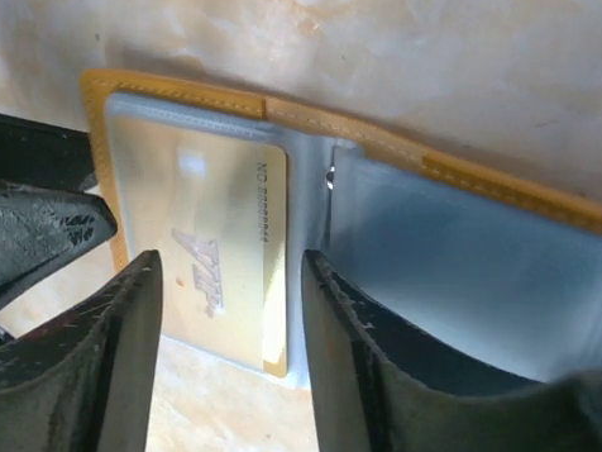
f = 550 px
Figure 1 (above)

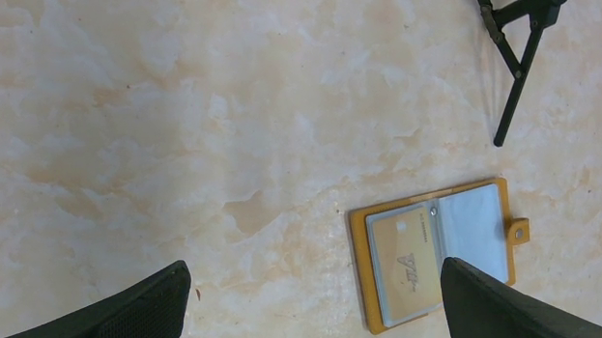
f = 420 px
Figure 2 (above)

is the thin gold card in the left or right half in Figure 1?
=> Left
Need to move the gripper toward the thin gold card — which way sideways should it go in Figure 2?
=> Right
